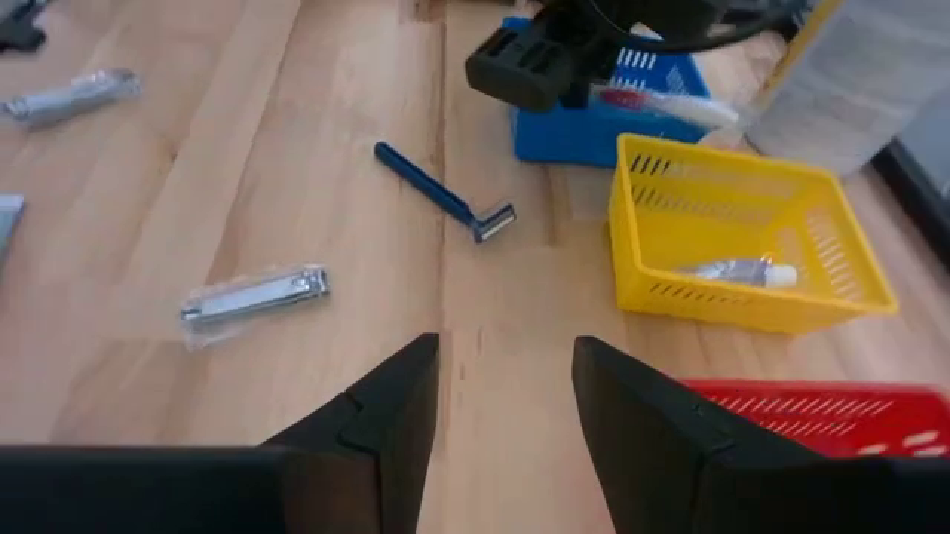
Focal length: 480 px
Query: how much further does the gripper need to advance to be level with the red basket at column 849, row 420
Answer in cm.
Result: About 11.4 centimeters along the axis.
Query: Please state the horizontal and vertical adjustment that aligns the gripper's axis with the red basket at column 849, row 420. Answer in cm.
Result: The move is 19.1 centimeters right and 10.8 centimeters down.
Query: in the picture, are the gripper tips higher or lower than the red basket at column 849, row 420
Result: The gripper tips are higher in the picture.
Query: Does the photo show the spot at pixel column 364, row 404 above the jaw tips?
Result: No.
